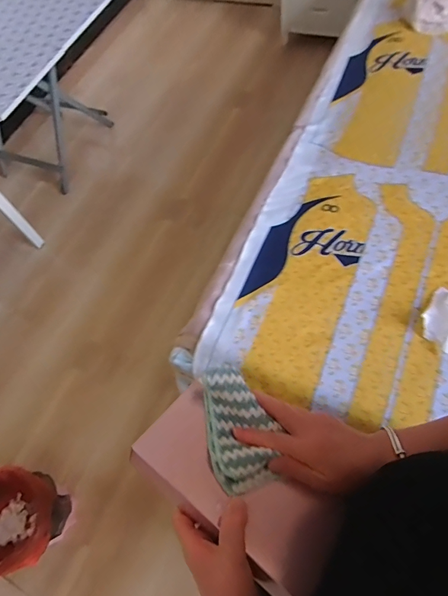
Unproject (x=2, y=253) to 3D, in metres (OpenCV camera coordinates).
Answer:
(-1.219, -0.242, 1.993)

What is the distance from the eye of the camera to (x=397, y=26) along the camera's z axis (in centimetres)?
150.7

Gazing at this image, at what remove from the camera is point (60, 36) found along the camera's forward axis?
1626 millimetres

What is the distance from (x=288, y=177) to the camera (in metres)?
1.12

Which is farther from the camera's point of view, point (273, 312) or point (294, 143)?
point (294, 143)

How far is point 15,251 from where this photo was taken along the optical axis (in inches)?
79.98

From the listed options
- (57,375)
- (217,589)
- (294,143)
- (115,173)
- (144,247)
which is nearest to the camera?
(217,589)

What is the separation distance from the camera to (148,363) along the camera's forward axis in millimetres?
1546

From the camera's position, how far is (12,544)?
40.89 inches

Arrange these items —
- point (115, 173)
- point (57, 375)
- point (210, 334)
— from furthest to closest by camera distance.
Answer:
point (115, 173) → point (57, 375) → point (210, 334)

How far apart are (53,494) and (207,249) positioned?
3.531 ft

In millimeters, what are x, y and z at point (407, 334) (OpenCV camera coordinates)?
(404, 83, 819)

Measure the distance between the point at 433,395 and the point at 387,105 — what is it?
1.04m

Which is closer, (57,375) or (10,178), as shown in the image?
(57,375)

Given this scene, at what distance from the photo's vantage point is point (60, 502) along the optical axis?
1.04 m

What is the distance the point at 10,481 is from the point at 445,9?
223.6 cm

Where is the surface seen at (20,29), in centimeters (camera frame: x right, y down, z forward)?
(-91.0, -119.4, 168.1)

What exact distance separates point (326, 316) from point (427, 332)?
21.2cm

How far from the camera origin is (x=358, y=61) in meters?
1.35

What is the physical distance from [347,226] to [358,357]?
36.4 cm

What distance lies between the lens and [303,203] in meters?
1.05

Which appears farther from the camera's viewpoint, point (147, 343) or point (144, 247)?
point (144, 247)

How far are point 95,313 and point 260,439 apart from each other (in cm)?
145.9
